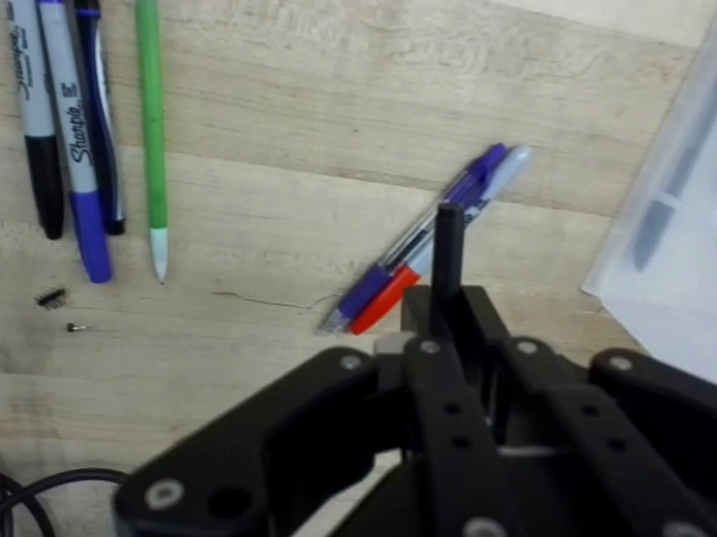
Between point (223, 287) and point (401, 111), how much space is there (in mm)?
131

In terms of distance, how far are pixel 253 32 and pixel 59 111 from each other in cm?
9.1

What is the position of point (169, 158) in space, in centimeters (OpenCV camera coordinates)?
(-9.0, -5.3, 26.9)

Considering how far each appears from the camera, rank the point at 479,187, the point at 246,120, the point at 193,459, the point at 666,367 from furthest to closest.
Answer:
the point at 479,187 > the point at 246,120 > the point at 666,367 > the point at 193,459

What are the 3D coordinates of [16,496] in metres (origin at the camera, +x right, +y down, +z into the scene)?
(-0.195, 0.130, 0.319)

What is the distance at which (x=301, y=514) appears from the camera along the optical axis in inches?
4.23

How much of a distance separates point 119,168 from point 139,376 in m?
0.123

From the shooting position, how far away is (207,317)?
312mm

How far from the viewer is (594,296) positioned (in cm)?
34.7

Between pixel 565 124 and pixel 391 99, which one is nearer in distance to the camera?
pixel 391 99

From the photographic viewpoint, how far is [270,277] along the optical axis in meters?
0.307

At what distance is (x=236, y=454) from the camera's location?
92 millimetres

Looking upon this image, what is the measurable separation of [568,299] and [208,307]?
213mm

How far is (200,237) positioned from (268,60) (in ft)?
0.310

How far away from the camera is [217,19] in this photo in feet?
0.807

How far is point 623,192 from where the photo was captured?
0.319 m

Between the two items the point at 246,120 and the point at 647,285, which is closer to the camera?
the point at 246,120

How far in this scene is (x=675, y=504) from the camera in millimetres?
75

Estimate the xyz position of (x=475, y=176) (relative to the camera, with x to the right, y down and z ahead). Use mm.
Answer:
(59, -47, 290)

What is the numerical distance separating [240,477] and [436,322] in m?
0.071

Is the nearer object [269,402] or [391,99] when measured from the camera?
[269,402]

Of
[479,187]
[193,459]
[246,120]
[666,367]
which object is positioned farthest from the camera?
[479,187]

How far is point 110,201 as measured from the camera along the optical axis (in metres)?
0.264
